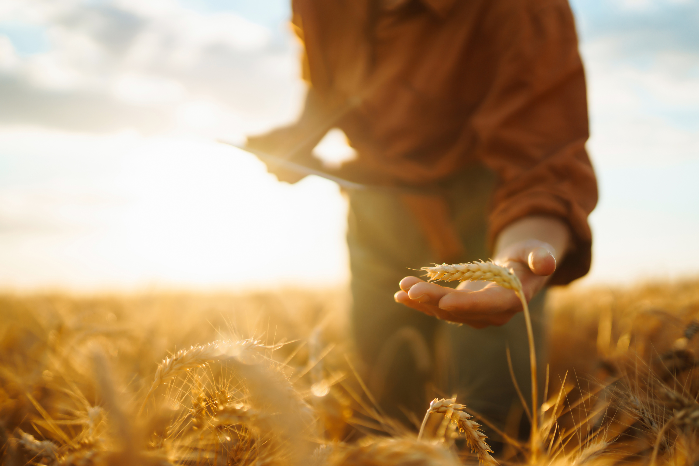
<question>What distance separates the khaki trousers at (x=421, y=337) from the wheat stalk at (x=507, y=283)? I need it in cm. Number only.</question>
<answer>57.8</answer>
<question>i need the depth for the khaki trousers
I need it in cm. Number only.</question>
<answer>89.0</answer>
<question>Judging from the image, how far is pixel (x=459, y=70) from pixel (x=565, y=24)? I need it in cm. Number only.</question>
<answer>16.7</answer>
